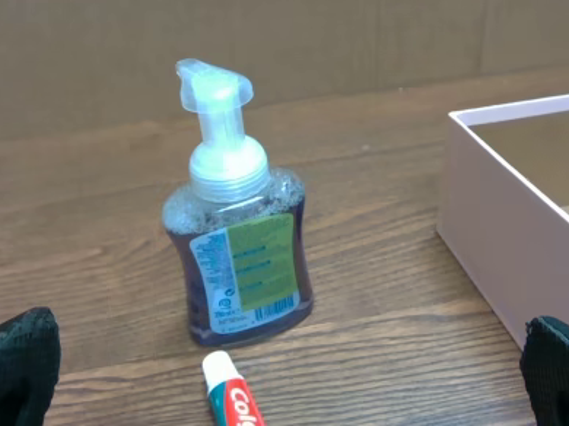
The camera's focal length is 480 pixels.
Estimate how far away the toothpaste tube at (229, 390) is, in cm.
25.2
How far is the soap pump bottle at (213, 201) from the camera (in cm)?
26.7
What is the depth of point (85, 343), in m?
0.307
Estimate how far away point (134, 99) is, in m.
0.594
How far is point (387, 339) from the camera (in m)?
0.294
